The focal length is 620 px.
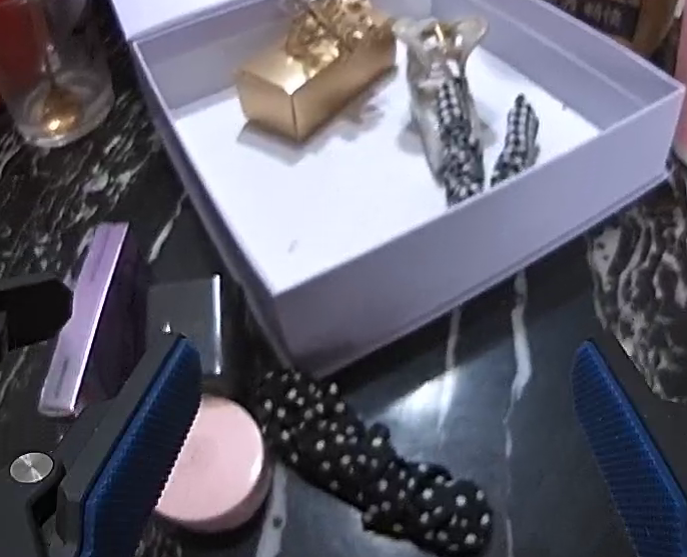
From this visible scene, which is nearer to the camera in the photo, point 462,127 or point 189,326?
point 189,326

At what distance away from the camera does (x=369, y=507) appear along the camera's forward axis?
20.0 centimetres

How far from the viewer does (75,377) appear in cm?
19.9

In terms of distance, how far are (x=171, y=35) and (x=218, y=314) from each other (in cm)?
20.0

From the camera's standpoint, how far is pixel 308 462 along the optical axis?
21.2cm

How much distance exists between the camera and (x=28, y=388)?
256mm

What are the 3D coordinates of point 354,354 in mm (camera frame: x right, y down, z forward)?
(4, 31, 249)

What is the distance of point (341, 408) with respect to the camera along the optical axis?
0.216 meters

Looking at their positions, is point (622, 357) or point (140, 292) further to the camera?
point (140, 292)

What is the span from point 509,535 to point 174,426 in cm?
14.1

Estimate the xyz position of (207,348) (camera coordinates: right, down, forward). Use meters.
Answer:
(-0.049, 0.026, 0.222)

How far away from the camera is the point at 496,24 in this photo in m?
0.363

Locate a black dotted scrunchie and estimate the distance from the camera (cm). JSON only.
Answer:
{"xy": [389, 472], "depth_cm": 19.5}

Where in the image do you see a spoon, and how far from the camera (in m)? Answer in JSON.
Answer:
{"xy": [49, 50], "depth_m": 0.317}

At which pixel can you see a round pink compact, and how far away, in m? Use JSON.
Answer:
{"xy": [220, 461], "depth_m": 0.206}

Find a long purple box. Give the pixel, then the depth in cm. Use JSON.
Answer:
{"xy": [98, 331], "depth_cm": 21.3}

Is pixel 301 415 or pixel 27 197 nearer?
pixel 301 415

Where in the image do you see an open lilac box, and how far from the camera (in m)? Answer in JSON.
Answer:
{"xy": [459, 272], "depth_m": 0.249}

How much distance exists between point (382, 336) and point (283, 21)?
0.753ft

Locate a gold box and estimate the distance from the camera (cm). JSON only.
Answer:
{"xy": [315, 82], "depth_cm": 32.6}

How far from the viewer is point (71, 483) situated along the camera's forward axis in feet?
0.255

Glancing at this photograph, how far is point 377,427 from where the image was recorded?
213 millimetres

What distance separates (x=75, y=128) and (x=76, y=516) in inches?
13.48
